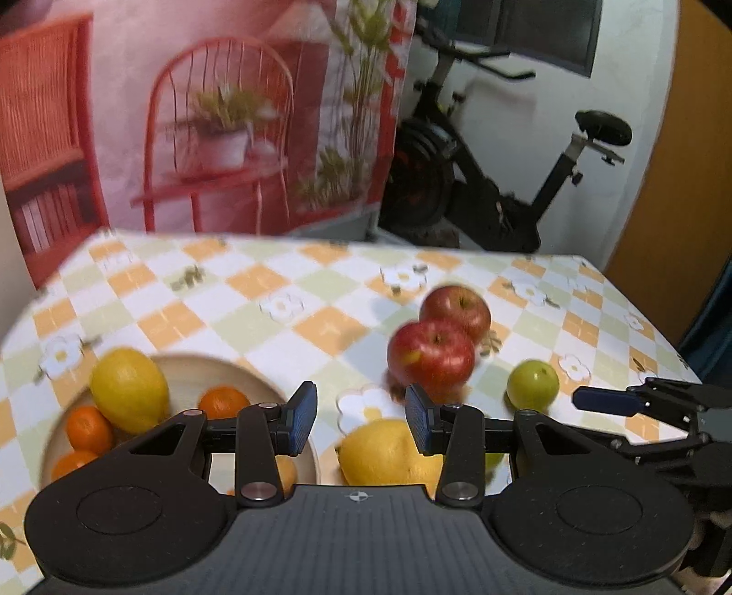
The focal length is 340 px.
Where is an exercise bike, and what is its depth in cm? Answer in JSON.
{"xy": [423, 193], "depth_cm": 131.4}
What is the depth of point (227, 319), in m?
0.310
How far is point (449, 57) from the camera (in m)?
0.978
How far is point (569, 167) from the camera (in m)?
0.905
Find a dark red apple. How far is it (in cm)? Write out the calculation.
Position in the image: (453, 302)
Edge pixels: (426, 296), (490, 323)
Size in pixels = √((490 − 426)² + (323 − 296)²) = 69 px
True size ≈ 6.2 cm
Depth = focal length × true size ÷ size in pixels = 340 × 6.2 ÷ 69 = 30.6 cm
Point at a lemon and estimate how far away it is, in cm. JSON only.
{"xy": [128, 387], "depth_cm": 17.4}
